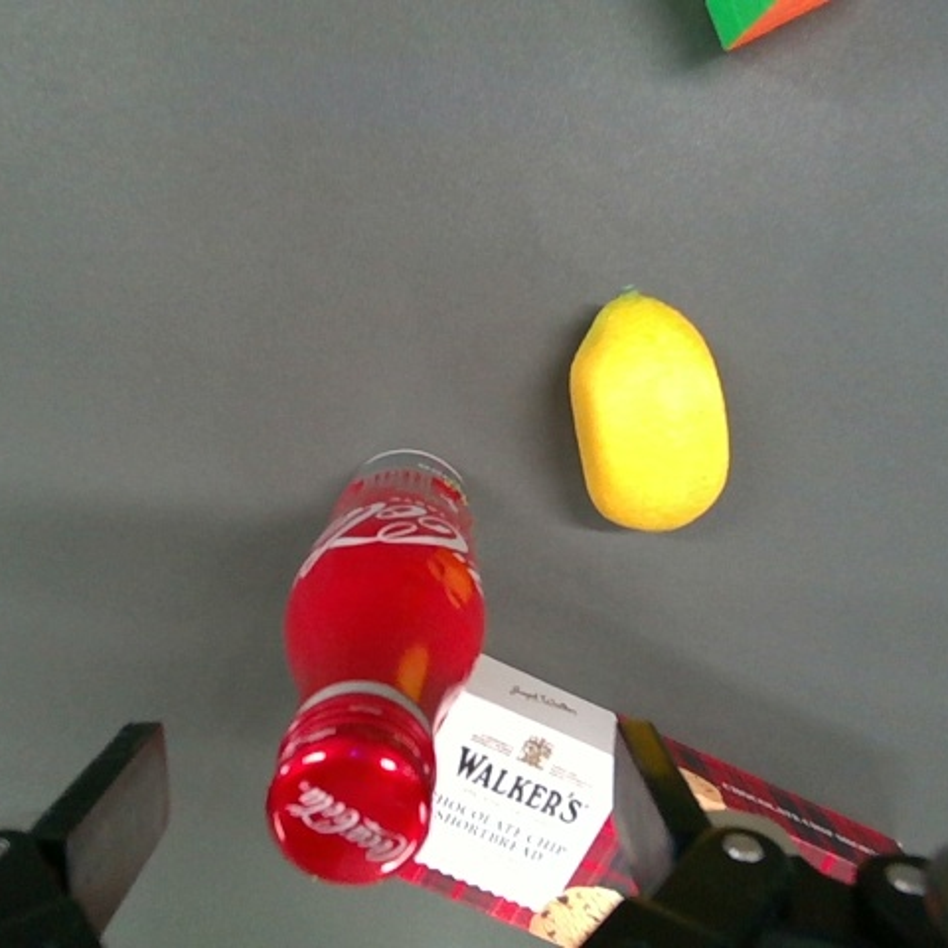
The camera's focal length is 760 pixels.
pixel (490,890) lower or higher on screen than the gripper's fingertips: lower
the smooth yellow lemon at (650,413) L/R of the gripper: right
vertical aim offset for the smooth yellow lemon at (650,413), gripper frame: up: 6.1 centimeters
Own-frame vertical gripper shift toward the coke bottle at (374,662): up
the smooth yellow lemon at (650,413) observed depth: 24.7 centimeters
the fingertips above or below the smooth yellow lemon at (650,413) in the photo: below
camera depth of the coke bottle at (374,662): 15.3 centimeters
